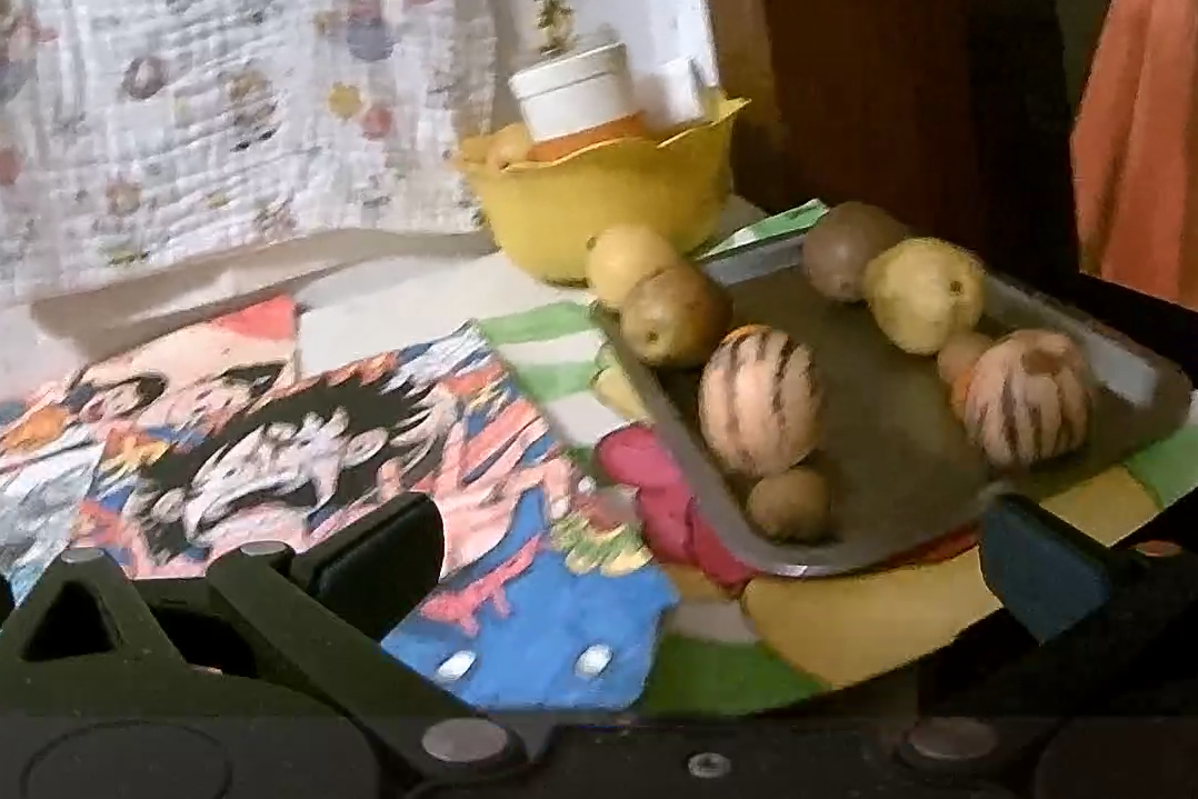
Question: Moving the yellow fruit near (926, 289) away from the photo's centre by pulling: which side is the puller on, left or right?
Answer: Right.

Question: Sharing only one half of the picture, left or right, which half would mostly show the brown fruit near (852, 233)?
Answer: Right.

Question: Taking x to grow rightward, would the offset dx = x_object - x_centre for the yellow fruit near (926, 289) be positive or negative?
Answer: Positive.

